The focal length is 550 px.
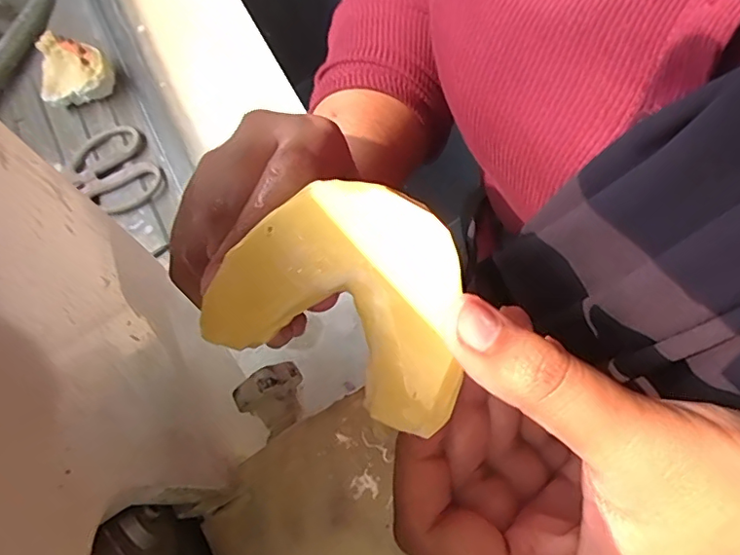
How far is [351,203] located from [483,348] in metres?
0.05

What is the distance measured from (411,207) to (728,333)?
10.1cm

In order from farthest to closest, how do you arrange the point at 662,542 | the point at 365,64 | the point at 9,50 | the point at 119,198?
the point at 9,50 > the point at 119,198 > the point at 365,64 > the point at 662,542

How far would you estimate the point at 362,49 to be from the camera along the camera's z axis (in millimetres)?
291

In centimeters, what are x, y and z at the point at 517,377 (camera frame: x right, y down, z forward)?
(3.2, 2.2, 11.9)

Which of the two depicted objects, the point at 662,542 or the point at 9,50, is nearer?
the point at 662,542

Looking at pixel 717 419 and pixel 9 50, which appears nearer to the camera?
pixel 717 419

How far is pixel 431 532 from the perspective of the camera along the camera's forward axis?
0.464ft

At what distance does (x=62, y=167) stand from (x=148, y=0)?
18.4cm

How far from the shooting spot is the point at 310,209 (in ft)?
0.46

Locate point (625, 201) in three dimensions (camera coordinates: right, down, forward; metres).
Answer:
(0.075, -0.023, 0.156)

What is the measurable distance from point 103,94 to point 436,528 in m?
0.50

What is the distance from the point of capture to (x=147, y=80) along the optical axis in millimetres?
531

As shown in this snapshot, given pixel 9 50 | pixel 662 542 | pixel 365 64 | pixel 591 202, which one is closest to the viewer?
pixel 662 542

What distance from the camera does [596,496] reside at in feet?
0.42

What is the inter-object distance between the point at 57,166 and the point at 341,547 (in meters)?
0.43

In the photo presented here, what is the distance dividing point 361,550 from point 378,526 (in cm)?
1.0

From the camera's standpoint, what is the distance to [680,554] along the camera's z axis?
119 mm

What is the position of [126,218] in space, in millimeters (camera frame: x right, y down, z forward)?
(-197, -48, 465)

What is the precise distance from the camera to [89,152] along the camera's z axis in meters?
0.48

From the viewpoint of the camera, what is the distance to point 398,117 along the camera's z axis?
27.4cm

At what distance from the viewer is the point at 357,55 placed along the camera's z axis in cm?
29.0

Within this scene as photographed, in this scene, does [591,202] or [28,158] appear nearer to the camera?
[591,202]
